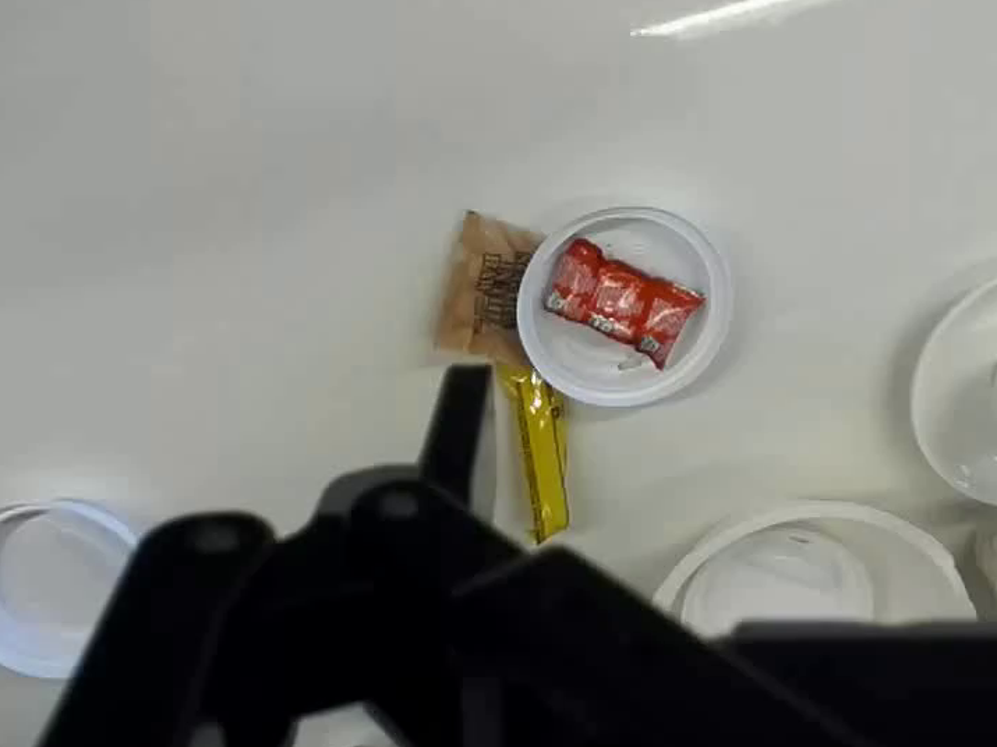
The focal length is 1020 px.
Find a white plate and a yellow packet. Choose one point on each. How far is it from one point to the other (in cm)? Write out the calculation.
White plate: at (590, 367), depth ≈ 45.2 cm
Yellow packet: at (534, 399), depth ≈ 45.1 cm
Difference in the image plane ≈ 2.8 cm
Depth difference = 45.2 - 45.1 = 0.1 cm
Distance = √(difference in the image plane² + depth difference²) = √(2.8² + 0.1²) = 2.8 cm
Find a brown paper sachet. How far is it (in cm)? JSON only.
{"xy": [478, 315], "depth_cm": 44.1}
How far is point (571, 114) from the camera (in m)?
0.430
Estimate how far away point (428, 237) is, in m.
0.443
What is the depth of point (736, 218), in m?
0.449
